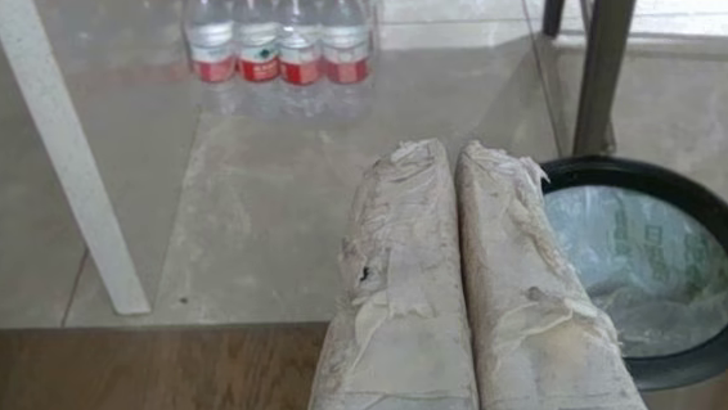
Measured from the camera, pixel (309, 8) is 108.7 centimeters away.
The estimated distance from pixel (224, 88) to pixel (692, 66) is 70.0 centimeters.
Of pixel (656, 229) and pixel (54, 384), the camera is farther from pixel (54, 384).
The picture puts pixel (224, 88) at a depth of 119.0 centimeters.
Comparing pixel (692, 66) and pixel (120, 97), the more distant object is pixel (692, 66).
